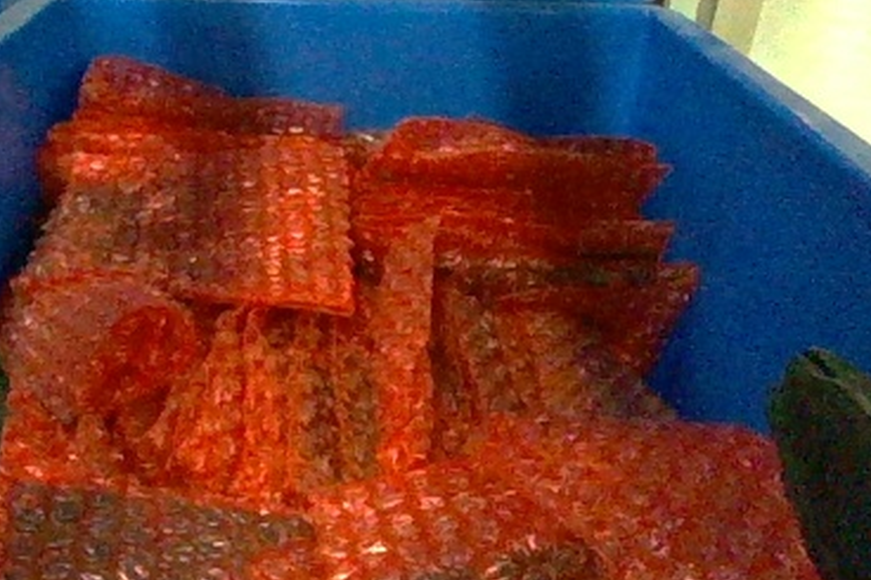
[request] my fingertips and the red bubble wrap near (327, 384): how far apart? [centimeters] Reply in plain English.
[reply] The red bubble wrap near (327, 384) sits 24.1 cm from the gripper's fingertips.
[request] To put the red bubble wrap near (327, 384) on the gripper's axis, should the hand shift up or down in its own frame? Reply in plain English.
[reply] In gripper coordinates, the vertical direction toward the red bubble wrap near (327, 384) is down.
